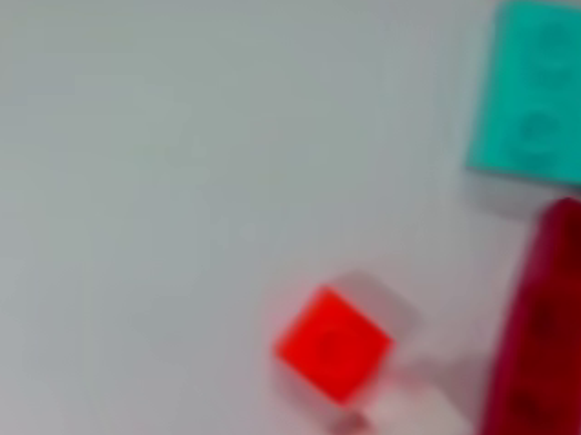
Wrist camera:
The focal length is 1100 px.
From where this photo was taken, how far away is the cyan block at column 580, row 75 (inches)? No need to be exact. ~8 inches
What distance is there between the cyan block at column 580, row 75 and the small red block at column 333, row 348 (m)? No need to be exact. ~0.07 meters
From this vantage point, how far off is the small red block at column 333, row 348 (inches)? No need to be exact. ~8 inches
